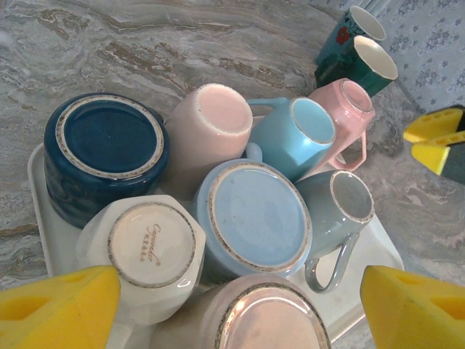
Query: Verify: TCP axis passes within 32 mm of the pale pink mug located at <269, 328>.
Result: No.
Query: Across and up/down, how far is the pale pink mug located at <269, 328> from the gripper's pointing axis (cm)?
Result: Right 1.6 cm; down 6.7 cm.
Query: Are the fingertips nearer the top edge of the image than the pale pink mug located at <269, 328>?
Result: Yes.
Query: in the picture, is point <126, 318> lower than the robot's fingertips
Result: Yes.
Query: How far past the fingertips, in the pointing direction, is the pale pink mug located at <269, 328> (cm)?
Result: 3.2 cm.
